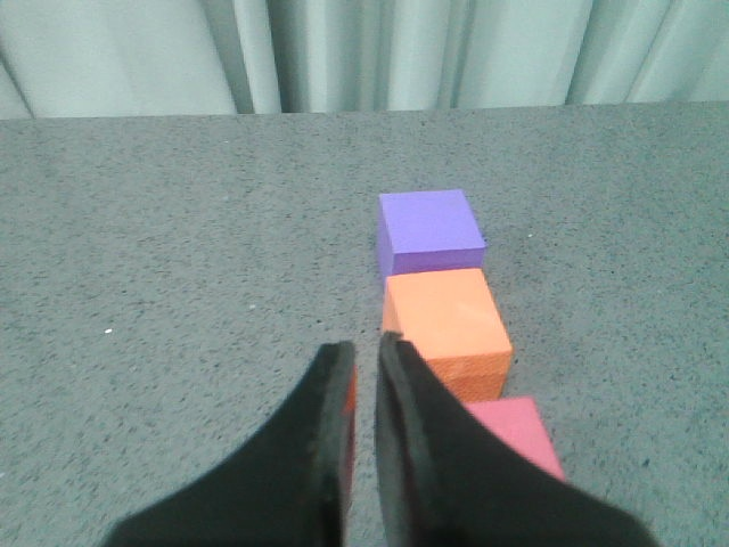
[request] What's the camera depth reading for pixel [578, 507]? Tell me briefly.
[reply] It's about 0.061 m away.
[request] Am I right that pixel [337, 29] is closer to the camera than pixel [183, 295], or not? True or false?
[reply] false
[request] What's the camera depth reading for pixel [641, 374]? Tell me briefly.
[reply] Around 0.361 m.
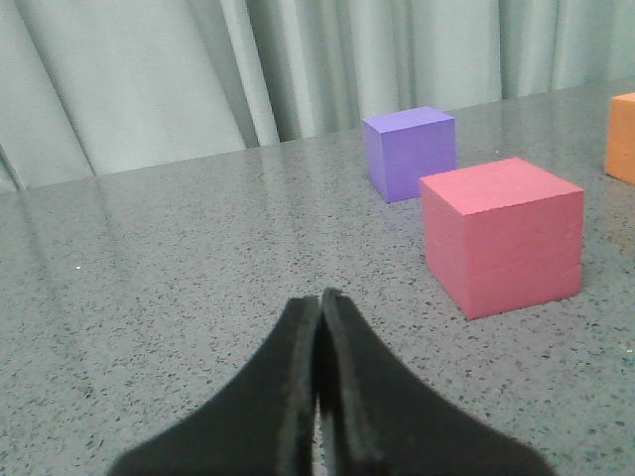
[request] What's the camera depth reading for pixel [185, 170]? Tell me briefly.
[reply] It's about 0.588 m away.
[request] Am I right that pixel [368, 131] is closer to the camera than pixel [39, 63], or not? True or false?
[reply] true
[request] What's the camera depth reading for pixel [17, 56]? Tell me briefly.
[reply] Around 0.550 m.
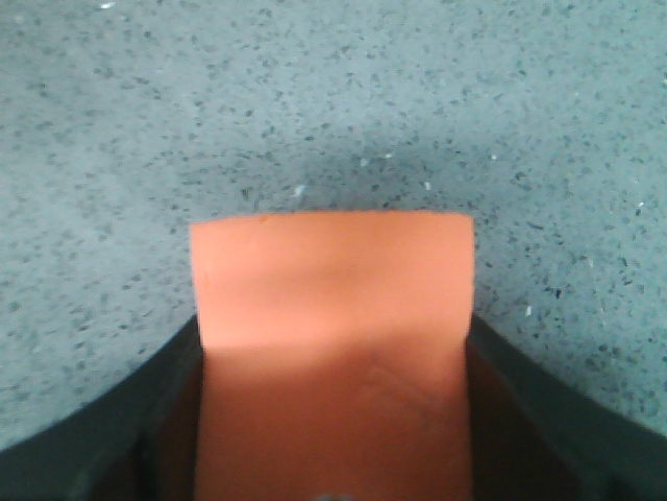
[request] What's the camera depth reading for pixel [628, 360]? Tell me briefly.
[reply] It's about 0.164 m away.
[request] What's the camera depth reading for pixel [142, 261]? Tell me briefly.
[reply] Around 0.162 m.
